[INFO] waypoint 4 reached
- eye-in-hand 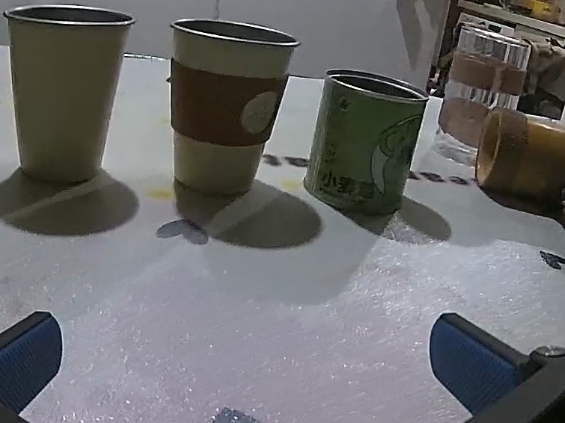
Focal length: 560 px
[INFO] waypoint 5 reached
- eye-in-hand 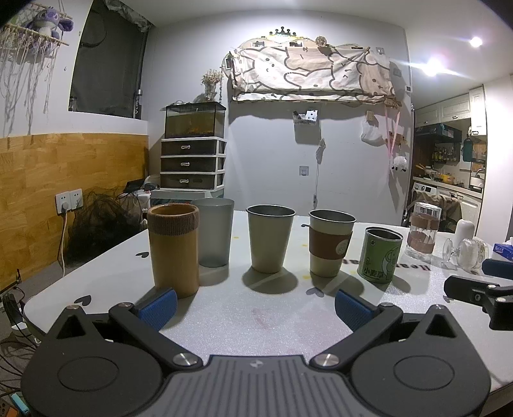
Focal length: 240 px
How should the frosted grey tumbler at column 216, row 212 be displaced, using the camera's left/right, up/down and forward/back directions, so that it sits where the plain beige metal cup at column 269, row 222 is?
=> Right by 7.9 cm, then down by 1.6 cm, then back by 1.5 cm
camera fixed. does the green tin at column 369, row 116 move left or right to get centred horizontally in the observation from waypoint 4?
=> Left
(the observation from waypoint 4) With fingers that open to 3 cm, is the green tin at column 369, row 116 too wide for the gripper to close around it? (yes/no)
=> Yes
